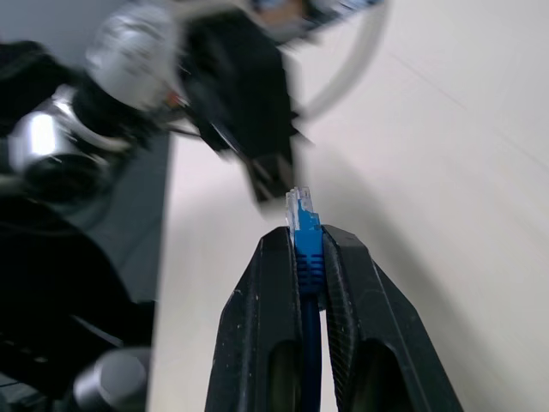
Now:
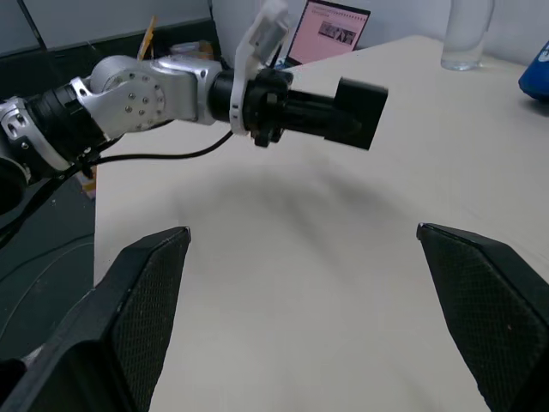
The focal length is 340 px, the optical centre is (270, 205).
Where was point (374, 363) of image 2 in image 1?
hidden
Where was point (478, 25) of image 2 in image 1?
out of view
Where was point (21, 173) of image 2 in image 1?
[92, 161]
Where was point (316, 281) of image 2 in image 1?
hidden
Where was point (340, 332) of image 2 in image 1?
hidden
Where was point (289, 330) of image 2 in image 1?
hidden
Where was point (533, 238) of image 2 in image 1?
out of view
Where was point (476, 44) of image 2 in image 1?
out of view
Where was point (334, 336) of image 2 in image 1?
hidden
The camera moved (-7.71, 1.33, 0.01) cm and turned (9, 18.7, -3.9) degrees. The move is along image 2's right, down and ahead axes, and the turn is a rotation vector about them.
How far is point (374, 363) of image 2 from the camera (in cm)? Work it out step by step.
Same point in image 1: hidden, so can't triangulate
Estimated depth ≈ 22.7 cm
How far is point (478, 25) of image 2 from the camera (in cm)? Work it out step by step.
Same point in image 1: out of view, so can't triangulate
Estimated depth ≈ 55.2 cm
